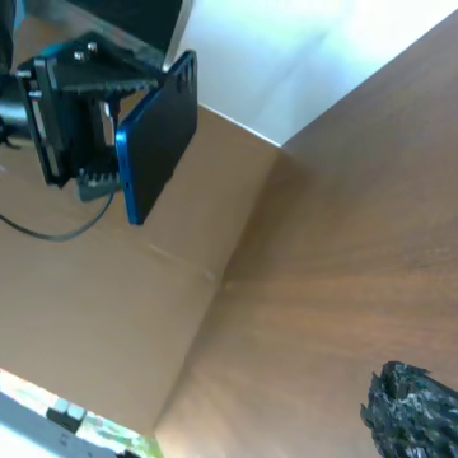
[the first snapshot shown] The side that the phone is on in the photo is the left.
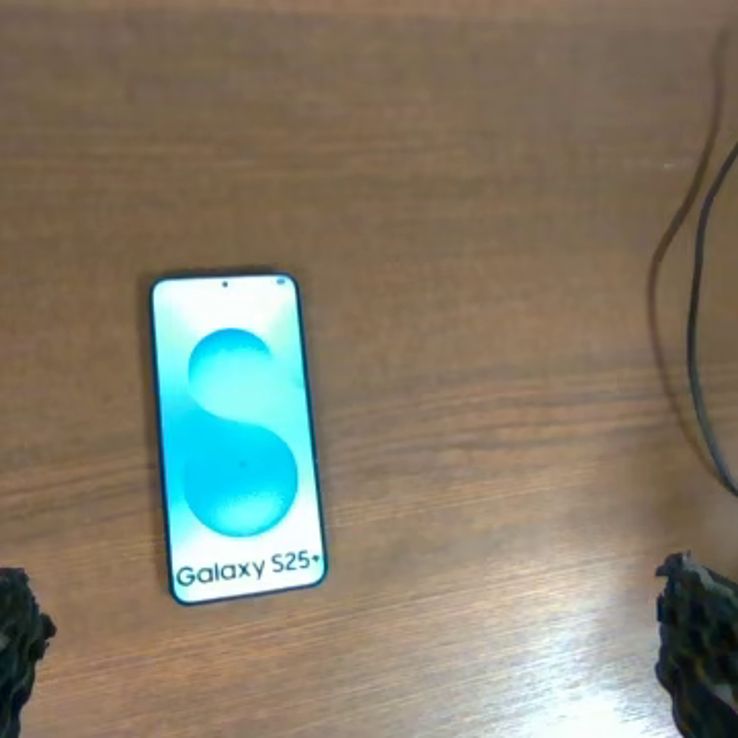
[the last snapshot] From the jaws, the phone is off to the left as seen in the photo.
